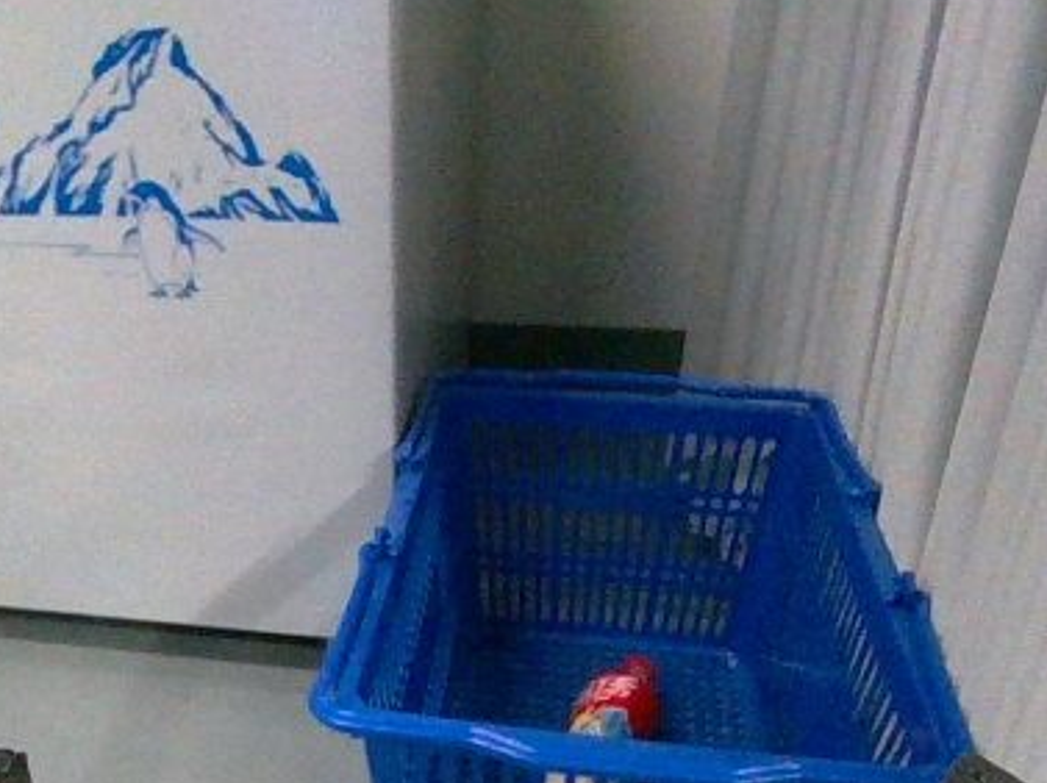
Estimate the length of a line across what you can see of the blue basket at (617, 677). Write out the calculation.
True size ≈ 32.1 cm
Endpoints: (334, 635), (969, 730)
Apparent size = √((969 − 334)² + (730 − 635)²) = 642 px
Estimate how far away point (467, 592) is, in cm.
91.4
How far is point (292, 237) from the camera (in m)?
0.725
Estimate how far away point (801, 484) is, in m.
0.829
